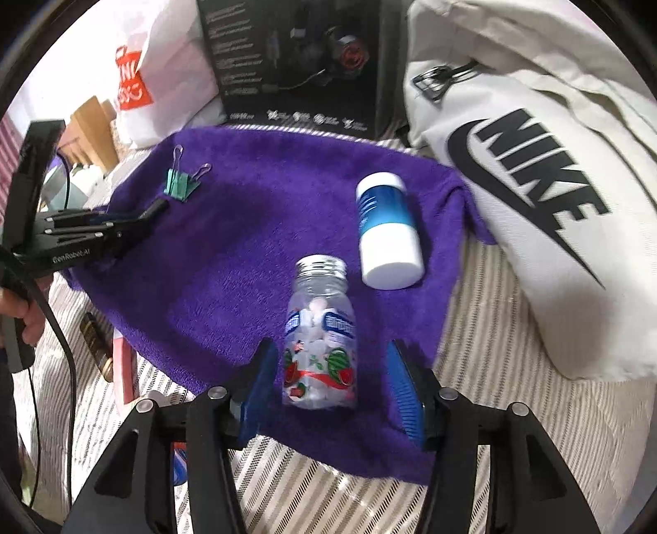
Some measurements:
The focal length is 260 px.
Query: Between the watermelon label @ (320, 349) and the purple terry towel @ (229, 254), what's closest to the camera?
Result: watermelon label
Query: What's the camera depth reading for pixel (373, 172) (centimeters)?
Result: 19.5
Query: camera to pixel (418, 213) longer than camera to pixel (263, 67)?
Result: No
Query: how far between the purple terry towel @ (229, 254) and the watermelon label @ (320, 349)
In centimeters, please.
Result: 11.2
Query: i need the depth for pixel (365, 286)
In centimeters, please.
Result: 16.2
